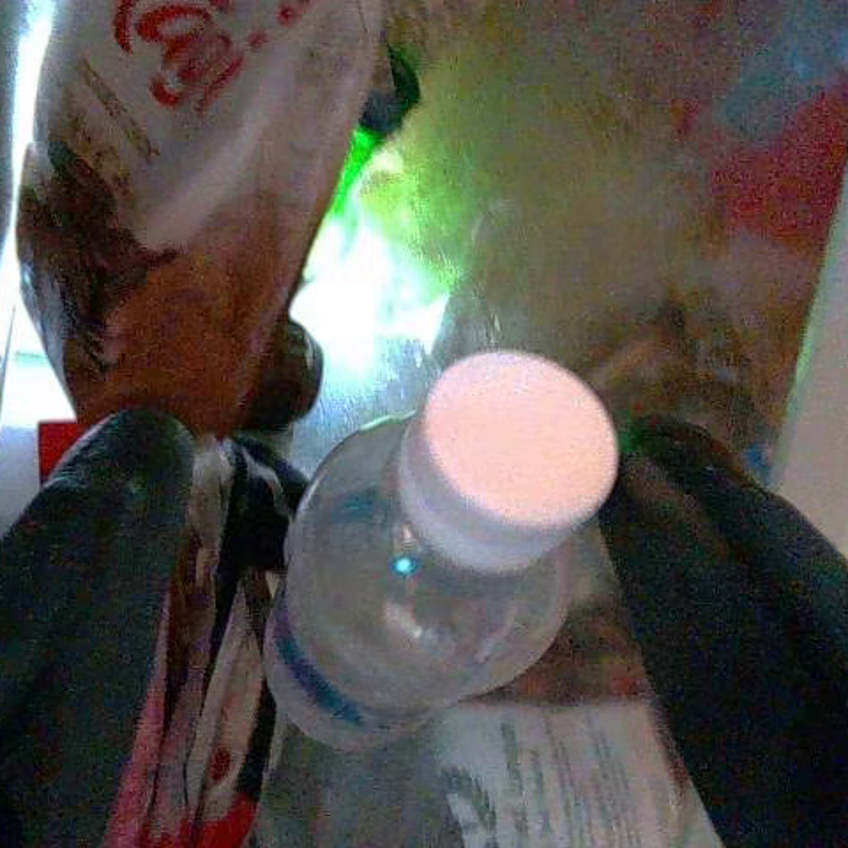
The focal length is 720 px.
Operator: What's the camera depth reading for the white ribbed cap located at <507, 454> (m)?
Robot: 0.087
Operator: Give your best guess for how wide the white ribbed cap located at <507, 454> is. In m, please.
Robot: 0.023
